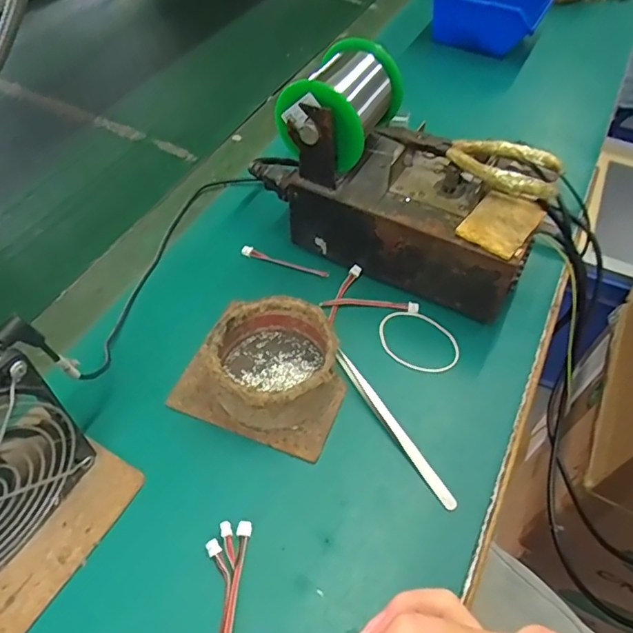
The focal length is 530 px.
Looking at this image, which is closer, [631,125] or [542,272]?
[542,272]

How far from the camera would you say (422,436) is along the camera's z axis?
13.82 inches

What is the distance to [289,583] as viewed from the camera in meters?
0.297

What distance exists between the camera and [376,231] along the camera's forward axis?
0.397 m

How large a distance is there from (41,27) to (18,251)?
1.660 ft

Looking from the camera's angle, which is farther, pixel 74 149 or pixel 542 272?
pixel 74 149

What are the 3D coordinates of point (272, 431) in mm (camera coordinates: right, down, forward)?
(-29, 75, 349)

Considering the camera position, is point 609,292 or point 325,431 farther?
point 609,292

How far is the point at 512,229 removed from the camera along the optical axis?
36.9 centimetres

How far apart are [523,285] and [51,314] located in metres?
0.405

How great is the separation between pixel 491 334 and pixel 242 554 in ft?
0.780

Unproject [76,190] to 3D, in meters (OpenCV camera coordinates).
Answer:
(-0.224, -0.117, 0.498)

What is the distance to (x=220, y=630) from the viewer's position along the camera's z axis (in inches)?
10.88

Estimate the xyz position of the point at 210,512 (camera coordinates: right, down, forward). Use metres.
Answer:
(-0.063, 0.116, 0.317)

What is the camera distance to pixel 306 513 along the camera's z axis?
32.1 cm

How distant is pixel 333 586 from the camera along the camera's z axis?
0.298m

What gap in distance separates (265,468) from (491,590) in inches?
11.61

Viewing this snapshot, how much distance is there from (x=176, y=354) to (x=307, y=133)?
18.5cm

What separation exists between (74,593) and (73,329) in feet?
0.620

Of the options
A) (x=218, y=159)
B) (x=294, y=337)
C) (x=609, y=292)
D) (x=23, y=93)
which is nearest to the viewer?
(x=294, y=337)

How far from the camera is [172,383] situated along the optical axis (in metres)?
0.377

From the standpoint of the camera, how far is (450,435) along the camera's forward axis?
35.4 cm

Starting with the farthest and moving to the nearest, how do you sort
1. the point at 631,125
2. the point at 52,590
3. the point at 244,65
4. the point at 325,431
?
the point at 631,125 > the point at 244,65 > the point at 325,431 > the point at 52,590
